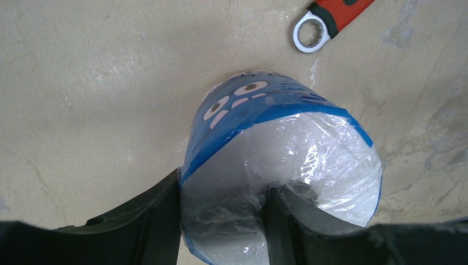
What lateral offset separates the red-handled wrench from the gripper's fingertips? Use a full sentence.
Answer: The left/right displacement of the red-handled wrench relative to the tool tip is 8.4 cm right.
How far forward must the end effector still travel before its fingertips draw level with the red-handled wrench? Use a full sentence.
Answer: In the gripper's forward direction, the gap from the tips to the red-handled wrench measures 11.7 cm.
